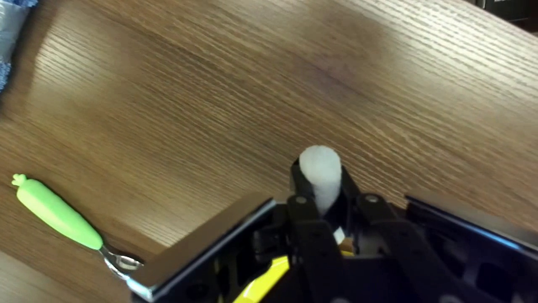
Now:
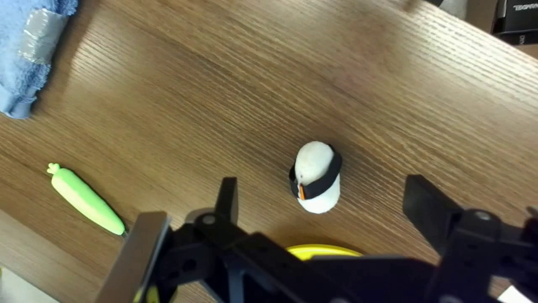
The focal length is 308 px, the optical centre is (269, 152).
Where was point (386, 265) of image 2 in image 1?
on the gripper
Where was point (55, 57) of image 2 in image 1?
[16, 54]
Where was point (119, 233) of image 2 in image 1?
[97, 248]
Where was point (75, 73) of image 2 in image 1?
[39, 72]
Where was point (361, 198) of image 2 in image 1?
hidden
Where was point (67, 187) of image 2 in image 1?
[34, 200]
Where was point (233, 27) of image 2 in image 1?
[217, 15]
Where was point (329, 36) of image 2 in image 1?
[323, 23]
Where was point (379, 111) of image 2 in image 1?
[378, 102]
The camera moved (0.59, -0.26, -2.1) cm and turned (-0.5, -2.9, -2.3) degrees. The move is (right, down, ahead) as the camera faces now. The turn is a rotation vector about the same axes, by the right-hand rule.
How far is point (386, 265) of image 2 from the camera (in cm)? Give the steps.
Same point in image 1: it moves with the camera, so can't triangulate
Depth ≈ 9.6 cm
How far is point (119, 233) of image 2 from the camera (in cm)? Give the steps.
Same point in image 1: (97, 248)
Lens distortion: small
With the camera's turn undone = (97, 248) rotated by (0.5, 2.9, 2.3) degrees = (114, 236)
Shift in x = 114 − 119 = -5 px, too small to triangulate
Depth ≈ 30.7 cm
